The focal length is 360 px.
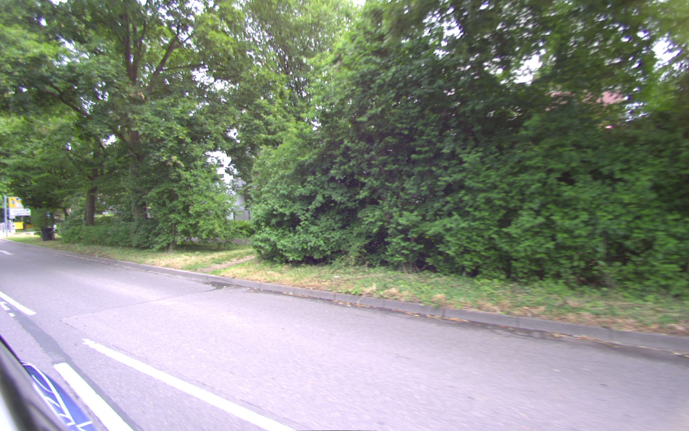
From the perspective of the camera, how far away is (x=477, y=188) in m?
6.30

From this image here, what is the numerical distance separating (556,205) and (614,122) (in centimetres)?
157

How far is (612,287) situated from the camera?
5634mm

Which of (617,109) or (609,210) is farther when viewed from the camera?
(617,109)

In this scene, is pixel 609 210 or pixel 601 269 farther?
pixel 601 269

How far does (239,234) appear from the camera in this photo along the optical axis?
14376mm

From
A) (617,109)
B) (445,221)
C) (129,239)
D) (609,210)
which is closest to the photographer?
(609,210)

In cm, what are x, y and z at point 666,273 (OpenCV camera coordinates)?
(442, 78, 483)

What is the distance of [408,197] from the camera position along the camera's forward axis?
8.17 metres

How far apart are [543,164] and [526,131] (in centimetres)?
111

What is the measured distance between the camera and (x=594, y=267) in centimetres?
563

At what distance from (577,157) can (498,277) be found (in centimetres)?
226

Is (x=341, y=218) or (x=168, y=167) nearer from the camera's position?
(x=341, y=218)

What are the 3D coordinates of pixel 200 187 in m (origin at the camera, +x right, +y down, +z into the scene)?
(-4.71, -0.89, 12.17)

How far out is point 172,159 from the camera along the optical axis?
1144cm

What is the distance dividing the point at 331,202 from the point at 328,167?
113 cm

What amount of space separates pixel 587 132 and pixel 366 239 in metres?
4.53

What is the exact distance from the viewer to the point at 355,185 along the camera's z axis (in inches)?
367

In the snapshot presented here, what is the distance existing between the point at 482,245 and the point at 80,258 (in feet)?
55.8

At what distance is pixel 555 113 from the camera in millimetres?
5408

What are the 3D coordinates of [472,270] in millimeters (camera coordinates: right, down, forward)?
(2504, 1022, 6702)

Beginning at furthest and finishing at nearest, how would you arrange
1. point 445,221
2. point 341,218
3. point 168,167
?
point 168,167
point 341,218
point 445,221

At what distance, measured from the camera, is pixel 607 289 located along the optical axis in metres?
5.42
